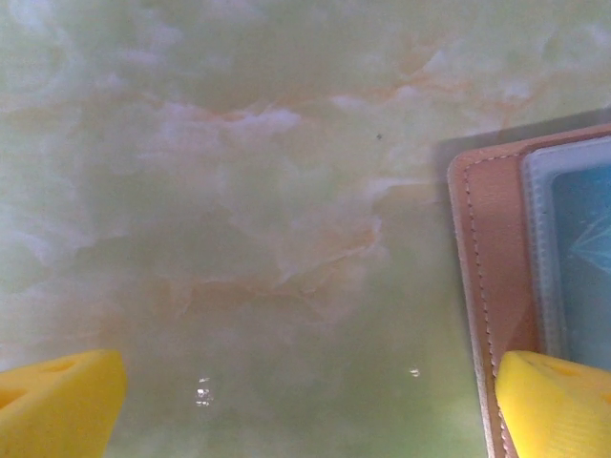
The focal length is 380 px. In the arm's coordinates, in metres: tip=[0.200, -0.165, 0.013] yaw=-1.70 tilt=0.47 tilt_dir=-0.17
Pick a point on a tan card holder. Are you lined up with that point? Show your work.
Tan card holder: pixel (484, 178)
Where the gripper would land: (309, 342)
Error right in the picture: about 0.043 m
Error up in the picture: about 0.043 m
Picture right, in the arm's axes = (cos(yaw), sin(yaw)) = (cos(-1.70), sin(-1.70)) = (-0.129, -0.992)
Picture up, in the arm's axes = (-sin(yaw), cos(yaw)) = (0.992, -0.129)
Move = error right * picture right + error up * picture up = 0.043 * (-0.129, -0.992) + 0.043 * (0.992, -0.129) = (0.037, -0.048) m
Target = tip + move = (0.200, -0.165) + (0.037, -0.048) = (0.237, -0.213) m
Length of the move = sqrt(0.037^2 + (-0.048)^2) = 0.061 m
Lined up (within 0.02 m)? 0.061 >= 0.02, so no
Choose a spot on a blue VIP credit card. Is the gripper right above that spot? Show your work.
Blue VIP credit card: pixel (567, 176)
Where the gripper would land: (309, 342)
Error right in the picture: about 0.061 m
Error up in the picture: about 0.043 m
Picture right, in the arm's axes = (cos(yaw), sin(yaw)) = (cos(-1.70), sin(-1.70)) = (-0.129, -0.992)
Picture up, in the arm's axes = (-sin(yaw), cos(yaw)) = (0.992, -0.129)
Move = error right * picture right + error up * picture up = 0.061 * (-0.129, -0.992) + 0.043 * (0.992, -0.129) = (0.035, -0.066) m
Target = tip + move = (0.200, -0.165) + (0.035, -0.066) = (0.235, -0.231) m
Length of the move = sqrt(0.035^2 + (-0.066)^2) = 0.075 m
Lined up (within 0.02 m)? 0.075 >= 0.02, so no
